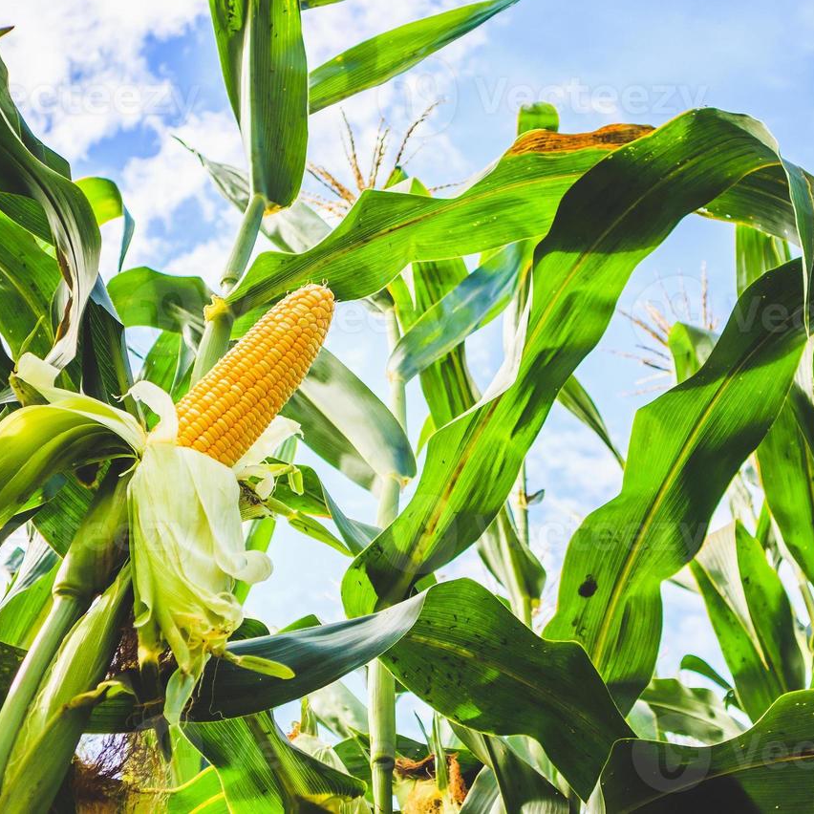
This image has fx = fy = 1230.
<question>At what distance from the camera does the corn cob appear, in centimetres? Number only.</question>
<answer>65.5</answer>
<question>The corn cob width, in centimetres? Number only.</question>
<answer>4.2</answer>
